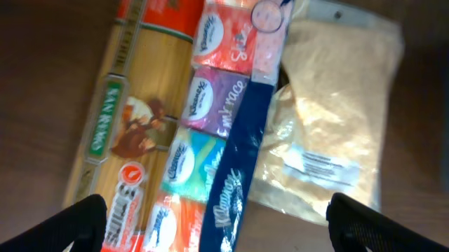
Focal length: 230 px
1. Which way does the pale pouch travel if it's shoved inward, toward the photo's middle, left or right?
left
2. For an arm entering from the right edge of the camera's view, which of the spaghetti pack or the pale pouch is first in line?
the pale pouch
